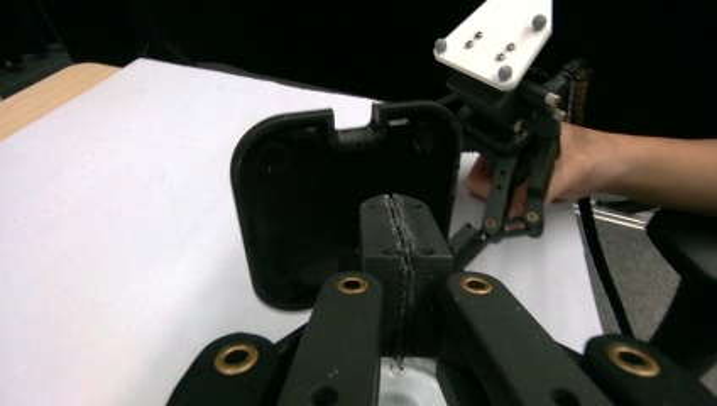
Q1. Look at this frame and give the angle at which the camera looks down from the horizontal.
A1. 46 degrees.

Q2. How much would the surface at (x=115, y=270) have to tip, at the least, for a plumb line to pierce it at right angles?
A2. 0 degrees.

